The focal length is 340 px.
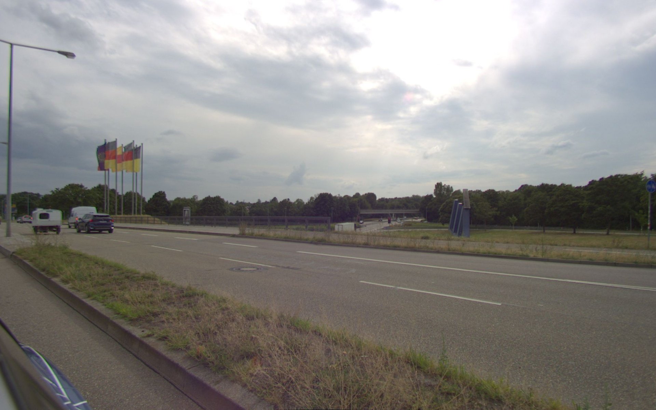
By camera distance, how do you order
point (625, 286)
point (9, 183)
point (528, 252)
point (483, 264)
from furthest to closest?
point (9, 183) > point (528, 252) > point (483, 264) > point (625, 286)

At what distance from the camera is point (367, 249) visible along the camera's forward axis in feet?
55.0

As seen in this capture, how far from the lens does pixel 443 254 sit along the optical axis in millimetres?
14737

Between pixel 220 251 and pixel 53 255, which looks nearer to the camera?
pixel 53 255

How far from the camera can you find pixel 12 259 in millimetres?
10153

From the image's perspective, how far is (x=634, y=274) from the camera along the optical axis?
9.81 metres

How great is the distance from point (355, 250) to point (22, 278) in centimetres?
1181

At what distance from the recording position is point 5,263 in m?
10.3

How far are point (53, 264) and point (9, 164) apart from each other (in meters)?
15.0

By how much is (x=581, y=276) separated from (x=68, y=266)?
1270 centimetres

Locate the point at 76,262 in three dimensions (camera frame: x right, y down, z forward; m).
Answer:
(-6.01, 1.40, 8.32)

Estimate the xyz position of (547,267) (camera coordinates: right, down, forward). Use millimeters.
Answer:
(7415, 2025, 11261)

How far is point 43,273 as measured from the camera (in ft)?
24.2

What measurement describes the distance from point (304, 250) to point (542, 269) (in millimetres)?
9532

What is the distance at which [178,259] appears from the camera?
461 inches

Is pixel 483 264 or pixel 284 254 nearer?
pixel 483 264

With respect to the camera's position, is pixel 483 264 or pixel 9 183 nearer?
pixel 483 264

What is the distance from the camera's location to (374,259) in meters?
12.7

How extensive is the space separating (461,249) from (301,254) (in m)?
6.89

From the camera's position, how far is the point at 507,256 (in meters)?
13.5

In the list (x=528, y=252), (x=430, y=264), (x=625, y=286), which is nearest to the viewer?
(x=625, y=286)

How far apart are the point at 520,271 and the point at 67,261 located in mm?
12312

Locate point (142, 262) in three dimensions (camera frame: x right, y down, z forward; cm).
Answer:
(-556, 178, 1051)
